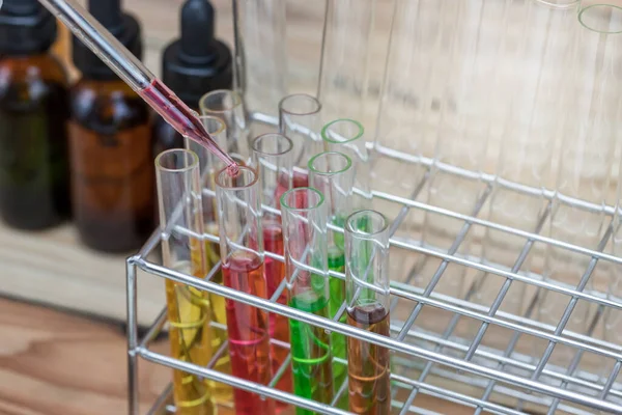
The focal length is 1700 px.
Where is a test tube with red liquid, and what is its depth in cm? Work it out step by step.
Pixel: (272, 191)
Endpoints: (270, 133), (282, 407)
Size in the image = √((282 − 270)² + (407 − 133)²) = 274 px
True size ≈ 10.4 cm
Depth = focal length × true size / size in the image = 1700 × 10.4 / 274 = 64.5 cm
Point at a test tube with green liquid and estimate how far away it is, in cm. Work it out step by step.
Pixel: (338, 210)
Endpoints: (332, 151), (342, 407)
Size in the image = √((342 − 332)² + (407 − 151)²) = 256 px
True size ≈ 9.4 cm
Depth = focal length × true size / size in the image = 1700 × 9.4 / 256 = 62.4 cm
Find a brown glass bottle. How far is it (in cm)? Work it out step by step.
Pixel: (111, 166)
Endpoints: (105, 81), (117, 251)
Size in the image = √((117 − 105)² + (251 − 81)²) = 170 px
True size ≈ 7.7 cm
Depth = focal length × true size / size in the image = 1700 × 7.7 / 170 = 77.0 cm
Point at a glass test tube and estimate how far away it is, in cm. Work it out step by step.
Pixel: (214, 248)
Endpoints: (205, 115), (222, 404)
Size in the image = √((222 − 205)² + (404 − 115)²) = 289 px
True size ≈ 11.2 cm
Depth = focal length × true size / size in the image = 1700 × 11.2 / 289 = 65.9 cm
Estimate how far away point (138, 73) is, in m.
0.603
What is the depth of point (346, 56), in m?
0.678
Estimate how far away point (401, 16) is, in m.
0.664
